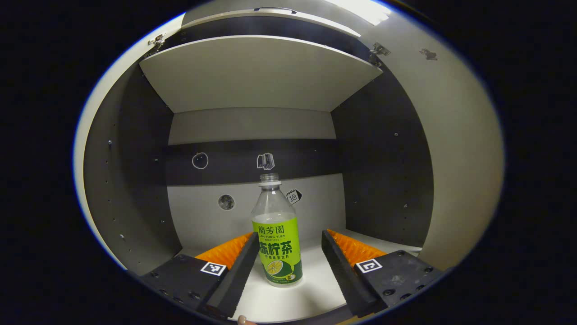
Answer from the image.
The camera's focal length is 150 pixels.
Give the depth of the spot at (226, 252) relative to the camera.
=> That's 0.095 metres.
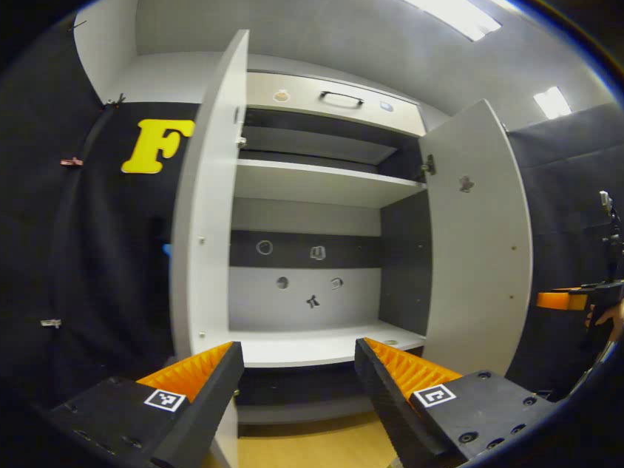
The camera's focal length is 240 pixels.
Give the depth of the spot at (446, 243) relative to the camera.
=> That's 0.483 metres.
